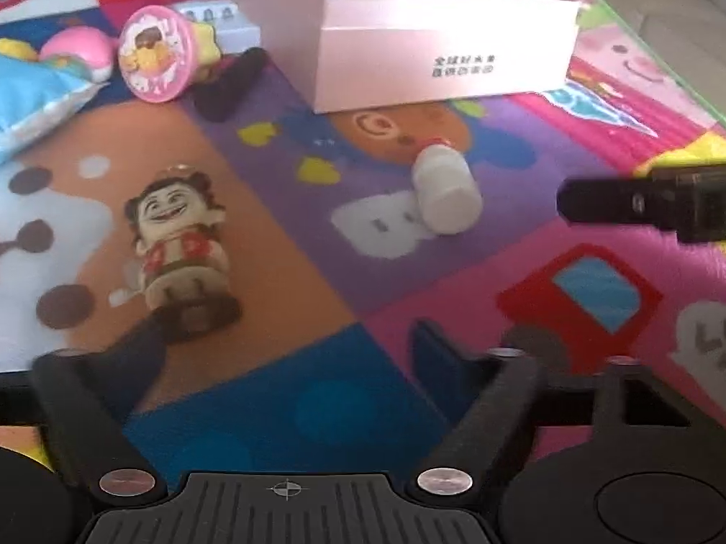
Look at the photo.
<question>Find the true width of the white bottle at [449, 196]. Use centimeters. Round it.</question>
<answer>3 cm</answer>
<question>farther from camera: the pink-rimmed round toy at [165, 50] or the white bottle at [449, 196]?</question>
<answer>the pink-rimmed round toy</answer>
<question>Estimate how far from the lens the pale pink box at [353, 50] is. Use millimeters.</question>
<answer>281 mm</answer>
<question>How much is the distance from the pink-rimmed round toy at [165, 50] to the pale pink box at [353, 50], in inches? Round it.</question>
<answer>4 in</answer>
